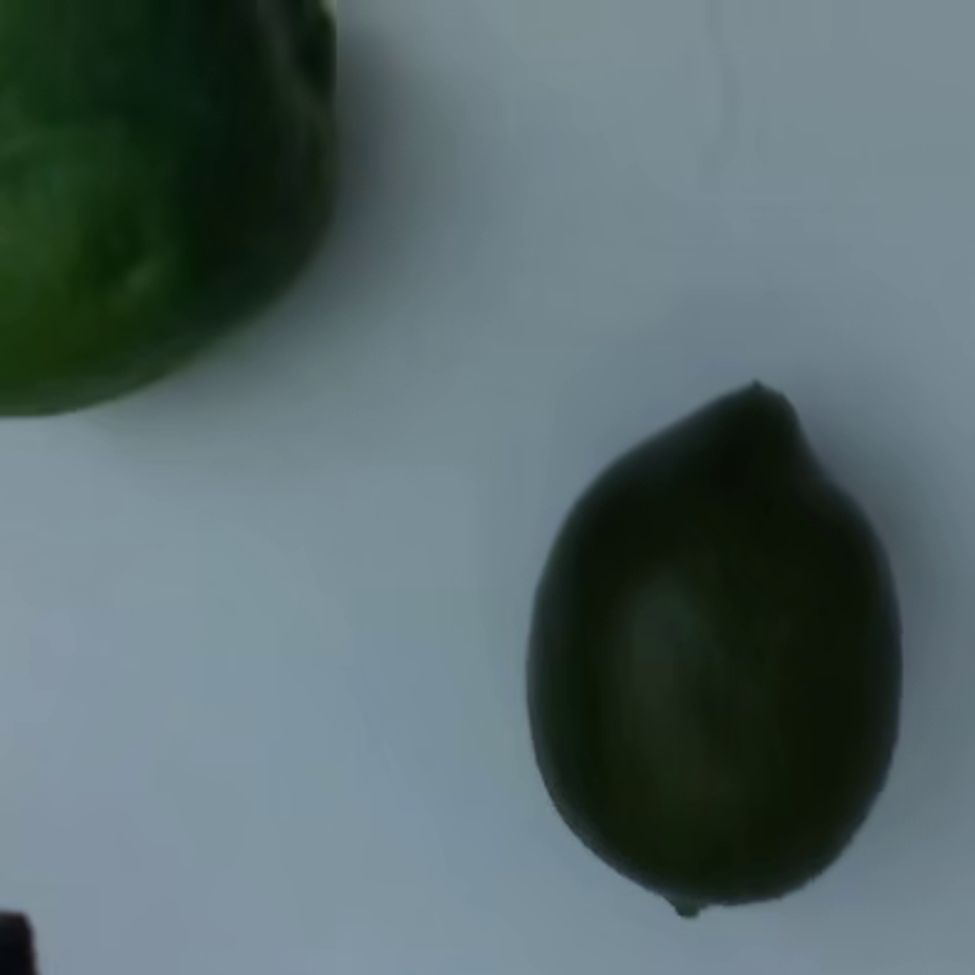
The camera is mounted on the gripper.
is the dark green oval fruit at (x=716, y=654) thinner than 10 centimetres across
yep
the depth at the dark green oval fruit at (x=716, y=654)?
21.4 centimetres
